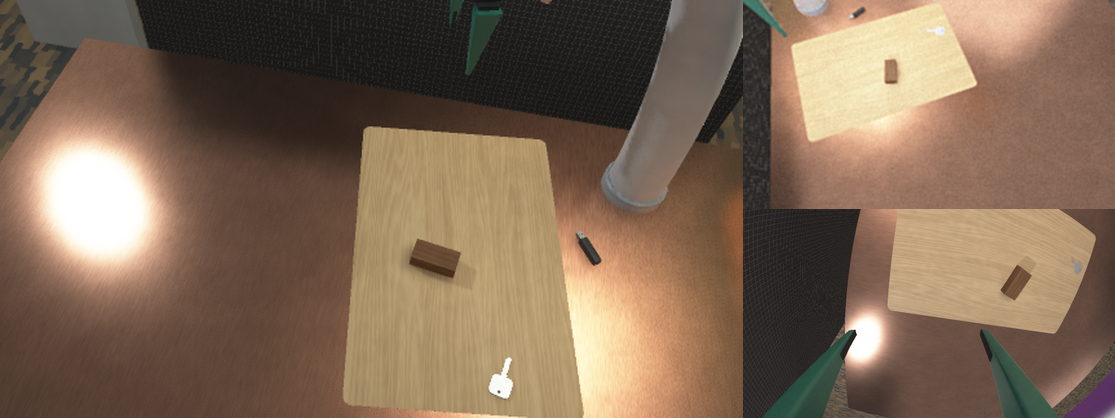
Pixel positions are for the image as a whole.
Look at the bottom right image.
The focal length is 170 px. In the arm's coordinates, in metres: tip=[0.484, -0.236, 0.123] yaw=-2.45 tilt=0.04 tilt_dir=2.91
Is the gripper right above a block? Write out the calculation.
Block: pixel (1016, 282)
Where the gripper would land: (922, 258)
Offset right in the picture: about 0.172 m
Offset up in the picture: about -0.035 m
Picture right, in the arm's axes = (cos(yaw), sin(yaw)) = (cos(-2.45), sin(-2.45)) = (-0.770, -0.638)
Picture up, in the arm's axes = (-sin(yaw), cos(yaw)) = (0.638, -0.770)
Move = offset right * picture right + offset up * picture up = 0.172 * (-0.770, -0.638) + (-0.035) * (0.638, -0.770) = (-0.155, -0.083) m
Goal = tip + move = (0.484, -0.236) + (-0.155, -0.083) = (0.329, -0.319) m
Length of the move = sqrt((-0.155)^2 + (-0.083)^2) = 0.176 m
Lined up (within 0.02 m)? 0.176 >= 0.02, so no
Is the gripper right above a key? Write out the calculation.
Key: pixel (1077, 266)
Where the gripper would land: (922, 258)
Offset right in the picture: about 0.351 m
Offset up in the picture: about 0.010 m, ignoring height (the point only appears below the landing spot because of the viewpoint)
Picture right, in the arm's axes = (cos(yaw), sin(yaw)) = (cos(-2.45), sin(-2.45)) = (-0.770, -0.638)
Picture up, in the arm's axes = (-sin(yaw), cos(yaw)) = (0.638, -0.770)
Move = offset right * picture right + offset up * picture up = 0.351 * (-0.770, -0.638) + 0.010 * (0.638, -0.770) = (-0.264, -0.232) m
Goal = tip + move = (0.484, -0.236) + (-0.264, -0.232) = (0.220, -0.468) m
Length of the move = sqrt((-0.264)^2 + (-0.232)^2) = 0.351 m
Lined up (within 0.02 m)? 0.351 >= 0.02, so no
